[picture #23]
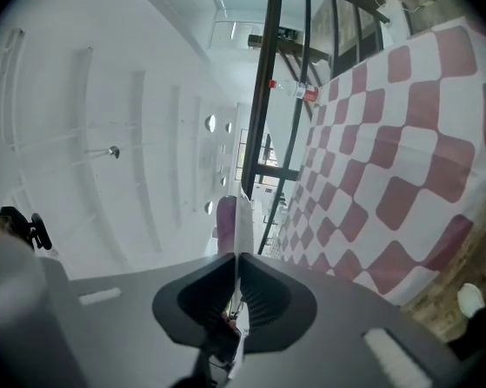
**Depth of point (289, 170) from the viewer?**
744 millimetres.

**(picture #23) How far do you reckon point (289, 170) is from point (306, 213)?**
317 millimetres.

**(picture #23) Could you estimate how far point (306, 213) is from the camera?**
513 millimetres.

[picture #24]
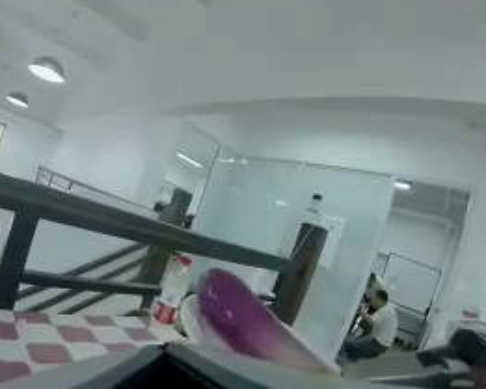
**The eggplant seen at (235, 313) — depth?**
205 millimetres.

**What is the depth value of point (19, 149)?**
4471 millimetres.

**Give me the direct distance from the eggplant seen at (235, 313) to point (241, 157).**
5046 millimetres.

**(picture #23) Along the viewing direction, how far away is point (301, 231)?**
535 millimetres.

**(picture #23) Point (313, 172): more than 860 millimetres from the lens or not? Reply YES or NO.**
NO.

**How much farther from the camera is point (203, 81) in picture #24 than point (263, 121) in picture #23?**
2402 millimetres.

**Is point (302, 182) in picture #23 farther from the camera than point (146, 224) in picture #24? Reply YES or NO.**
NO.

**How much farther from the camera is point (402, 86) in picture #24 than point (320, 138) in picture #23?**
1417 millimetres.

